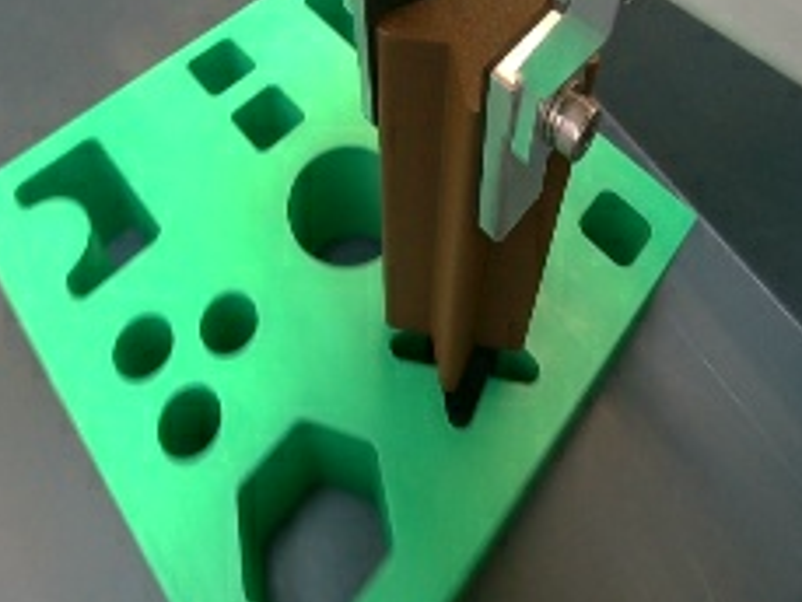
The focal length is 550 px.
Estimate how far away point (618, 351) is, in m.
0.245
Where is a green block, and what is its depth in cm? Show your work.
Pixel: (159, 253)
Endpoints: (19, 159), (520, 493)
Apparent size = √((520 − 19)² + (493 − 159)²) = 602 px
Physical size ≈ 24.1 cm
Depth = focal length × physical size ÷ apparent size = 550 × 24.1 ÷ 602 = 22.0 cm
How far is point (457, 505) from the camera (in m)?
0.185
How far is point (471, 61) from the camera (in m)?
0.128
